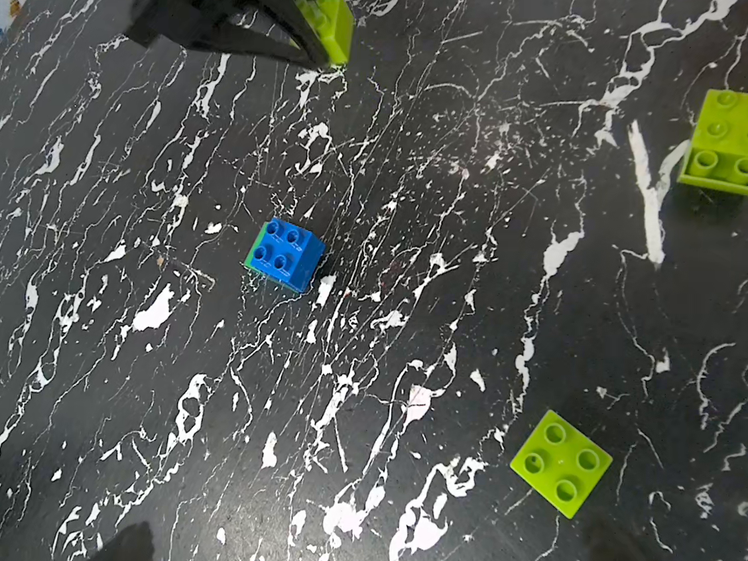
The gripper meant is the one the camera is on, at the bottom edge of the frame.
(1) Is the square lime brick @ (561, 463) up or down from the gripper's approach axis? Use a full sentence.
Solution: In gripper coordinates, pointing straight at the square lime brick @ (561, 463) requires the gripper to move down.
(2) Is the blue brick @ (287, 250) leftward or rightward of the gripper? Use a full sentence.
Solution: To line up with the blue brick @ (287, 250), the gripper must shift left.
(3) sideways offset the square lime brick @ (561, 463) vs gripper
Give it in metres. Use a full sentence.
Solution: Taken left-right from the claw, the square lime brick @ (561, 463) is located 0.083 m right.
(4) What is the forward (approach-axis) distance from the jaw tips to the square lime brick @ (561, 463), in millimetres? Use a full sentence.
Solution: Only counting the approach direction, the square lime brick @ (561, 463) is forward of the fingertip plane by 85 mm.
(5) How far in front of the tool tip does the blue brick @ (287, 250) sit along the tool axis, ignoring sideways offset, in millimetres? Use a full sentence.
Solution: In the pointing direction, the distance still to close between the jaws and the blue brick @ (287, 250) is 203 mm.
